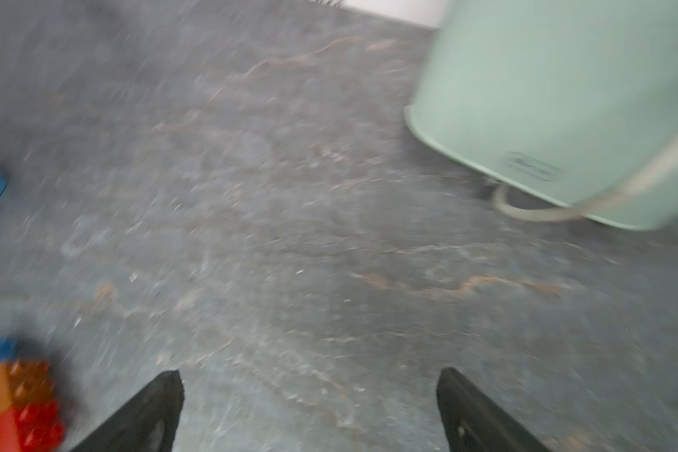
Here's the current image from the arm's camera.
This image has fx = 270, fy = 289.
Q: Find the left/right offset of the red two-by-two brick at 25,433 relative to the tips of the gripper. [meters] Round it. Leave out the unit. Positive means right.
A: -0.19
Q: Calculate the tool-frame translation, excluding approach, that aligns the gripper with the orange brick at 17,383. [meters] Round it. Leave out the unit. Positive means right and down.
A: (-0.21, 0.09)
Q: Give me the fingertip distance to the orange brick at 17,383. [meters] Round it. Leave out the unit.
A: 0.24
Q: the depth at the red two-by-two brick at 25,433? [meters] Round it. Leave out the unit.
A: 0.18
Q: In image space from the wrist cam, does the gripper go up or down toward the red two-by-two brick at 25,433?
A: down
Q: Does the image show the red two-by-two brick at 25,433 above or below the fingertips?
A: below
